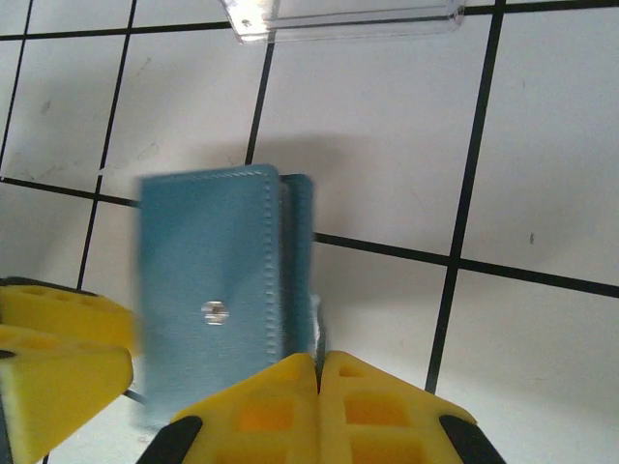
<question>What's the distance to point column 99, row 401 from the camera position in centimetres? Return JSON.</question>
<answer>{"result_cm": 12.8}</answer>
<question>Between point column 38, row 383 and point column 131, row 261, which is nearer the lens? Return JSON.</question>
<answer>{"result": "point column 38, row 383"}</answer>
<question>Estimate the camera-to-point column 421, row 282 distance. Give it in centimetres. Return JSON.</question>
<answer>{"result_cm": 14.9}</answer>
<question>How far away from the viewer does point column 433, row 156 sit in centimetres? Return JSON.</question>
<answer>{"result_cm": 15.1}</answer>
